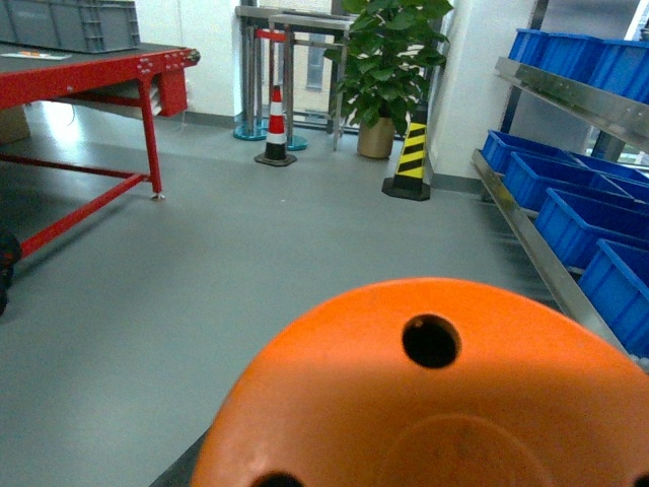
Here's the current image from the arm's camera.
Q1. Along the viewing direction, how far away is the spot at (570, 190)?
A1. 6 feet

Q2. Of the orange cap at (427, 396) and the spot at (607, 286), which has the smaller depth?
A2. the orange cap at (427, 396)

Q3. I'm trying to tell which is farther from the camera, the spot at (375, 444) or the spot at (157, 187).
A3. the spot at (157, 187)

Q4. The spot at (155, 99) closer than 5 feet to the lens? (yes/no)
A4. no

